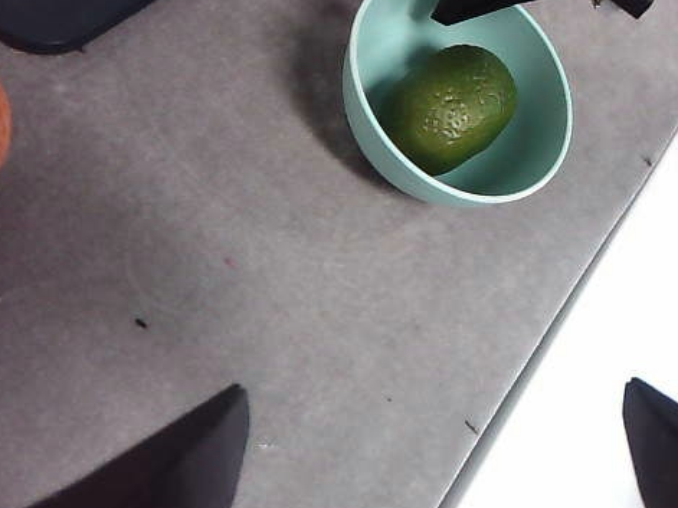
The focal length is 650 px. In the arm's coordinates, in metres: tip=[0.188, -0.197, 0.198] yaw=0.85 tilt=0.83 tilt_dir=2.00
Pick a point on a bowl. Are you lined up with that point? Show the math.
Bowl: pixel (393, 33)
Going straight down, the gripper lands at: (269, 459)
Error right in the image ≈ 0.038 m
Error up in the image ≈ 0.205 m
Image right, in the arm's axes = (cos(yaw), sin(yaw)) = (cos(0.85), sin(0.85)) = (0.660, 0.751)
Image up, in the arm's axes = (-sin(yaw), cos(yaw)) = (-0.751, 0.660)
Move = error right · image right + error up · image up = 0.038 · (0.660, 0.751) + 0.205 · (-0.751, 0.660) = (-0.129, 0.164) m
New position = tip + move = (0.188, -0.197) + (-0.129, 0.164) = (0.059, -0.033) m
Distance to move = √((-0.129)² + 0.164²) = 0.209 m
Lined up (within 0.02 m)? 0.209 ≥ 0.02, so no
